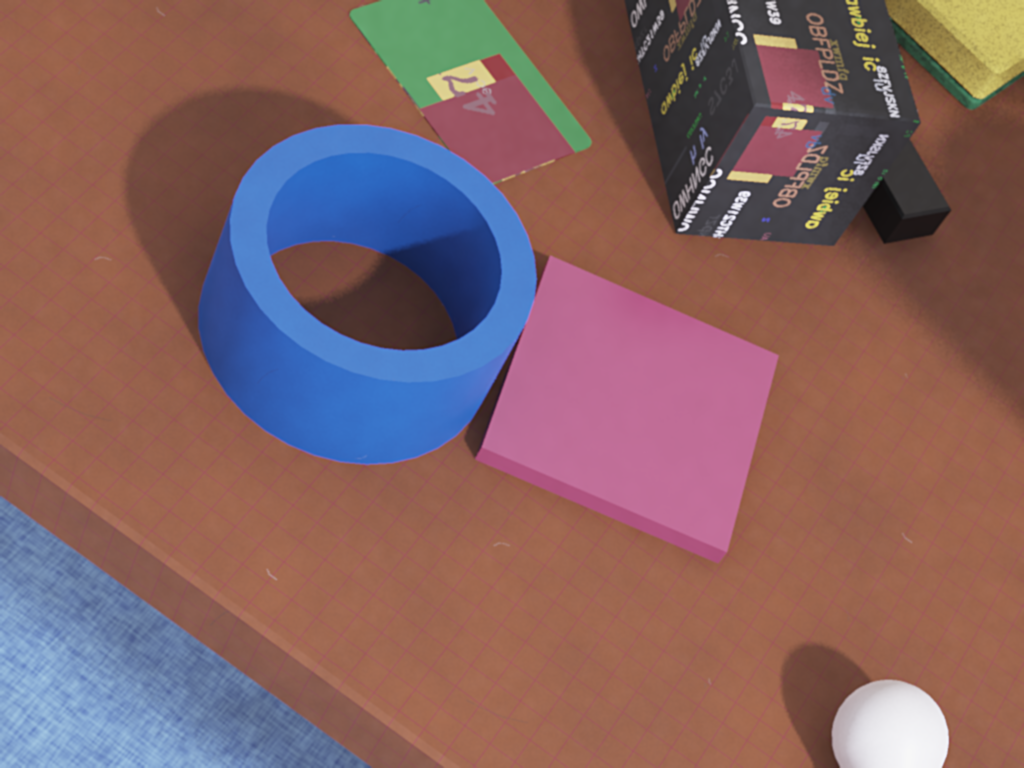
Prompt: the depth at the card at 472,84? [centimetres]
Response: 84.8 cm from the camera.

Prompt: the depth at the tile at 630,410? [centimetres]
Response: 78.0 cm from the camera.

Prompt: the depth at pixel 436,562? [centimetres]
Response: 73.2 cm from the camera.

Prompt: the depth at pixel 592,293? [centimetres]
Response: 80.2 cm from the camera.

